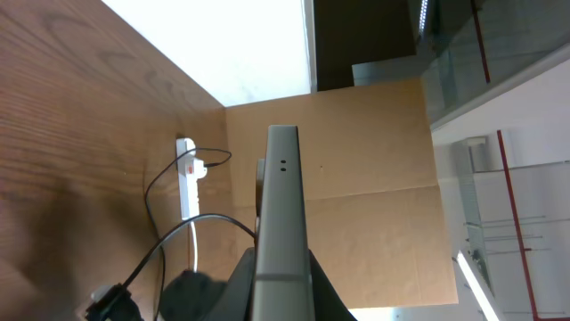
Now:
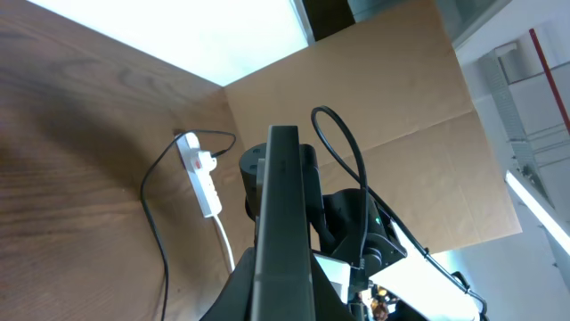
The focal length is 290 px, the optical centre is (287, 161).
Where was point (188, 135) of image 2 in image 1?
[188, 141]
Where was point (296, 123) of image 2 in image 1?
hidden
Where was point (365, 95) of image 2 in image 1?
[349, 149]
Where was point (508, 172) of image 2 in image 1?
[459, 252]
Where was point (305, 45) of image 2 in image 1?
[308, 91]
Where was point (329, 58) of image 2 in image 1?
[326, 109]
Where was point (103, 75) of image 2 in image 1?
[135, 71]
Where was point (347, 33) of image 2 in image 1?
[345, 92]
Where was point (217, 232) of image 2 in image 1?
[189, 236]
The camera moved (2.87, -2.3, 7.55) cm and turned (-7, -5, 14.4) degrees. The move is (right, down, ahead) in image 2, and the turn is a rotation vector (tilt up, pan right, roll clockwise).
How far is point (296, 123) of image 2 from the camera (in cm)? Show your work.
Same point in image 1: hidden, so can't triangulate
Depth by eye ≈ 105.4 cm
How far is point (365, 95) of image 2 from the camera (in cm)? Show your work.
Same point in image 1: (349, 149)
Lens distortion: small
Without the rotation = (349, 149) rotated by (7, 5, -14.4) degrees = (367, 94)
Parallax in x = 367 - 365 = 2 px, too small to triangulate
Depth by eye ≈ 97.7 cm
